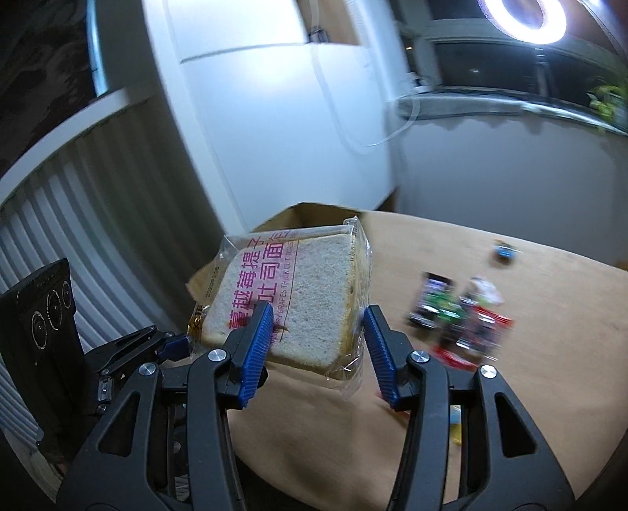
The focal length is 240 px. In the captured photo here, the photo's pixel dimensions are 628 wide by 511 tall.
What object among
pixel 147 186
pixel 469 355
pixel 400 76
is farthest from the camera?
pixel 400 76

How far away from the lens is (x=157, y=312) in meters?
0.432

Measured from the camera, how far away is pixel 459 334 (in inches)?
7.91

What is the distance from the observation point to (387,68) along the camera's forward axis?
2.168 ft

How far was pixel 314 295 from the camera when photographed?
0.125m

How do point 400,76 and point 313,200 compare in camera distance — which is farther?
point 400,76

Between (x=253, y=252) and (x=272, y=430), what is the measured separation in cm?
18.7

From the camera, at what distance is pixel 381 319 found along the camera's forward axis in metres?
0.111

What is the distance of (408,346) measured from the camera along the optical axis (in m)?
0.090

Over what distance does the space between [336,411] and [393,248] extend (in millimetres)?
263

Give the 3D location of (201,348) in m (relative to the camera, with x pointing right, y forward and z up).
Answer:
(-0.077, 0.140, -0.067)

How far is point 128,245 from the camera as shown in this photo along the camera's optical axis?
1.202ft

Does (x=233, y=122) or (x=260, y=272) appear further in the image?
(x=233, y=122)

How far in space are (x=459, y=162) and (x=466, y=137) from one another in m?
0.092

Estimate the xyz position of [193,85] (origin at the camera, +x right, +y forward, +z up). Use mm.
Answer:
(-190, 277, 253)

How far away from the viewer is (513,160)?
1.680 ft

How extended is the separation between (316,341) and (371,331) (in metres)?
0.027

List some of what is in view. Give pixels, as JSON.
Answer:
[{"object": "wooden table", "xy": [549, 367]}]
